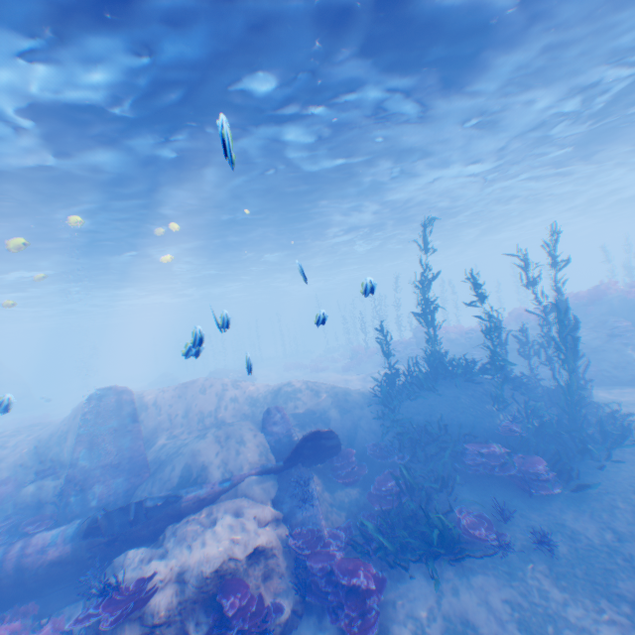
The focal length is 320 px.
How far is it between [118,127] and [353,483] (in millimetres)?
14170

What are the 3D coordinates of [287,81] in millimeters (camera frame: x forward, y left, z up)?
(9664, 921, 7173)

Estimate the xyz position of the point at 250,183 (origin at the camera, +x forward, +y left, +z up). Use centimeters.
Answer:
(1598, 337, 677)

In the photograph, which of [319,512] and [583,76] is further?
[583,76]

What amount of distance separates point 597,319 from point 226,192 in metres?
21.8

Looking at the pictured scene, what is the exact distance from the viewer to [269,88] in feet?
32.2

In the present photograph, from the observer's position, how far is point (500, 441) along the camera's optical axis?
1064 centimetres

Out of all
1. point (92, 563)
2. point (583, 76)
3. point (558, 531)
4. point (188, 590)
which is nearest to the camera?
point (188, 590)

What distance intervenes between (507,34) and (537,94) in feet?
14.9

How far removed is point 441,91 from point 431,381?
1079 cm

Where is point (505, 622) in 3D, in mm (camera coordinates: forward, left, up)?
(6426, -3805, -6175)

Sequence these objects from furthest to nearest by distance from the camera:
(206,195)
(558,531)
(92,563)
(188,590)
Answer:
(206,195), (92,563), (558,531), (188,590)

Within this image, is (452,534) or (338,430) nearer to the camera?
(452,534)

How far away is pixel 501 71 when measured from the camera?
35.5 ft

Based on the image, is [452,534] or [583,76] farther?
[583,76]

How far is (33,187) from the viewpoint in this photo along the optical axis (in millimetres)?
13086

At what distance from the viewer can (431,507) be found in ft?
30.7

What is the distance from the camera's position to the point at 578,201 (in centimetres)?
3234

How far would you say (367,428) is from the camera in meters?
12.5

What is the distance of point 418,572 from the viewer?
772 cm

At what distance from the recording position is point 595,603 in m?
6.19

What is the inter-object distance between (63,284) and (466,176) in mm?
36255

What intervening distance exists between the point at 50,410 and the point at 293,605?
138 ft
